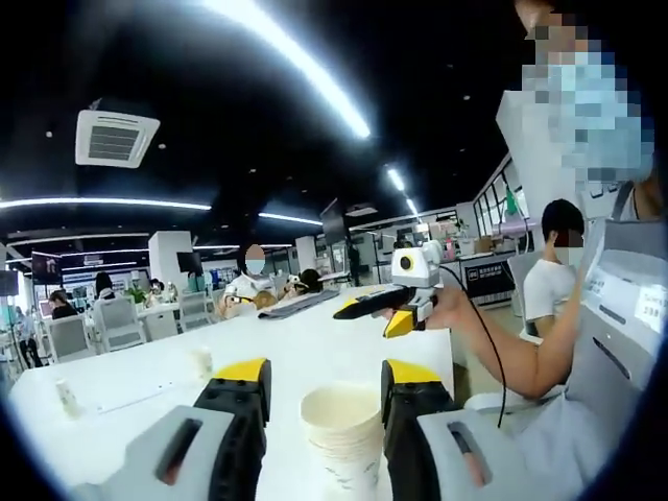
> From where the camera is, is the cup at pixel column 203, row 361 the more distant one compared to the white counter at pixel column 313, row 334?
no
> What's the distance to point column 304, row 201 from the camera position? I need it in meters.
5.207
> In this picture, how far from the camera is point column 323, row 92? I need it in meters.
1.729
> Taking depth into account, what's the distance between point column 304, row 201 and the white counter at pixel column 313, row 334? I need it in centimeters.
480.6
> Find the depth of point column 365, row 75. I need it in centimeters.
170.7
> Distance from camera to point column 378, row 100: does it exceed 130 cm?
yes
